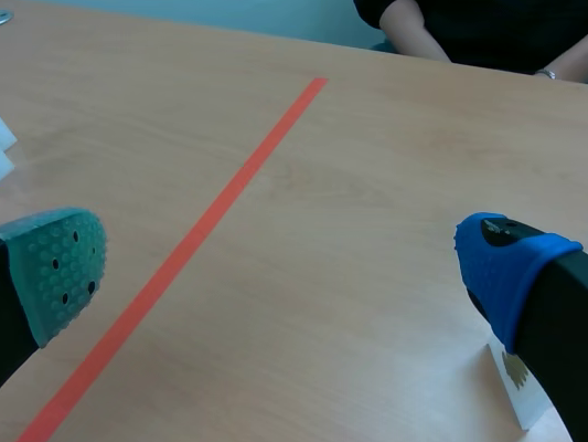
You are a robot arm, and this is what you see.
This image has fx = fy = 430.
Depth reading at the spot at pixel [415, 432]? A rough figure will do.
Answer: approx. 297 mm
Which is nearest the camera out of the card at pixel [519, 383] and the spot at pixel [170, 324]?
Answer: the card at pixel [519, 383]
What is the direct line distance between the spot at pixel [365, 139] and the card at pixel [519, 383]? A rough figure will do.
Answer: approx. 310 mm
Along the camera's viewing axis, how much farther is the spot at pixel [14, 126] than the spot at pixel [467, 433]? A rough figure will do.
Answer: approx. 293 mm
